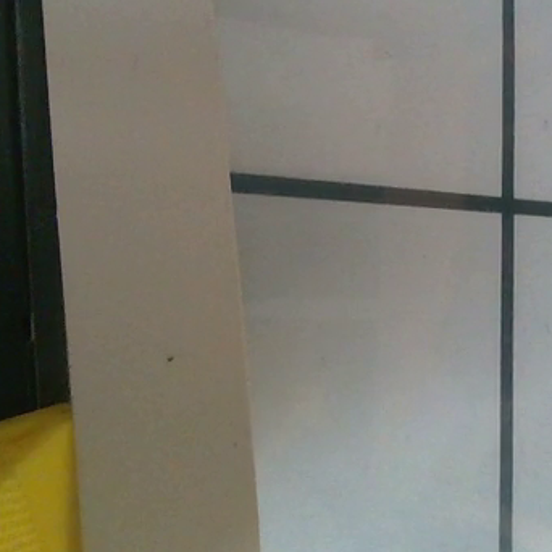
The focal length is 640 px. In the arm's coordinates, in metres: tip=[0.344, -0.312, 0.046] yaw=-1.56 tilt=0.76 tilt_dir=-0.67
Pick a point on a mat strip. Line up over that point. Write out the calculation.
Mat strip: at (138, 233)
Where the gripper would land: (275, 395)
Gap right in the image ≈ -0.032 m
Gap up in the image ≈ 0.029 m
Image right, in the arm's axes = (cos(yaw), sin(yaw)) = (cos(-1.56), sin(-1.56)) = (0.011, -1.000)
Image up, in the arm's axes = (-sin(yaw), cos(yaw)) = (1.000, 0.011)
Move = gap right · image right + gap up · image up = -0.032 · (0.011, -1.000) + 0.029 · (1.000, 0.011) = (0.029, 0.032) m
Goal = tip + move = (0.344, -0.312) + (0.029, 0.032) = (0.373, -0.280) m
Distance to move = √(0.029² + 0.032²) = 0.043 m
Lined up already (within 0.02 m)? 0.043 ≥ 0.02, so no
